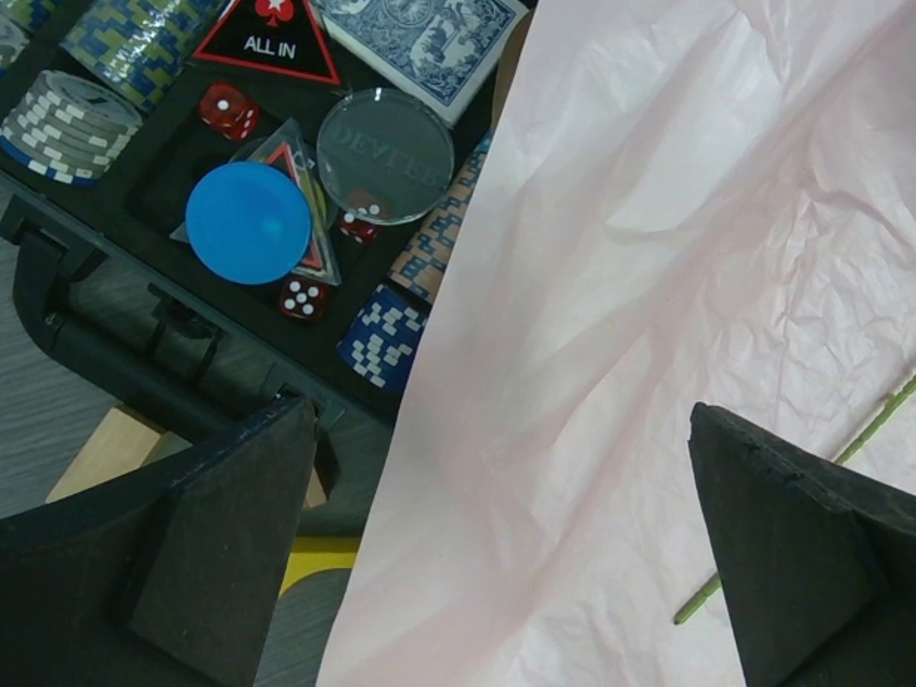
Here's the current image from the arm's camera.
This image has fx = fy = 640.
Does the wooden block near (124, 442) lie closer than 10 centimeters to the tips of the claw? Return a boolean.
False

